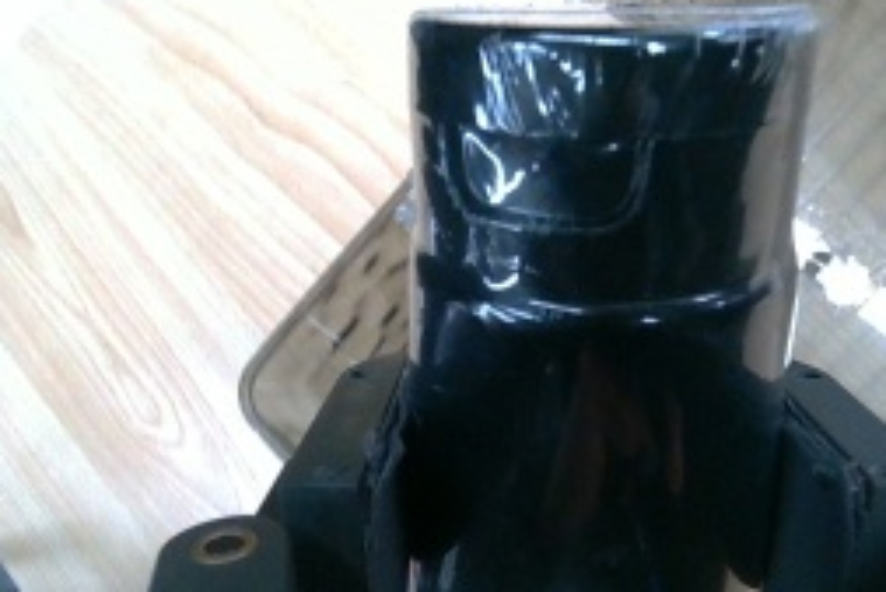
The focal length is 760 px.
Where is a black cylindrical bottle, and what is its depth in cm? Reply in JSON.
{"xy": [611, 120], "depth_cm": 6.4}
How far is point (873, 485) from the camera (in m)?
0.072
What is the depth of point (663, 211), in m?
0.067
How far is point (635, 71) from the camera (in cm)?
6.3
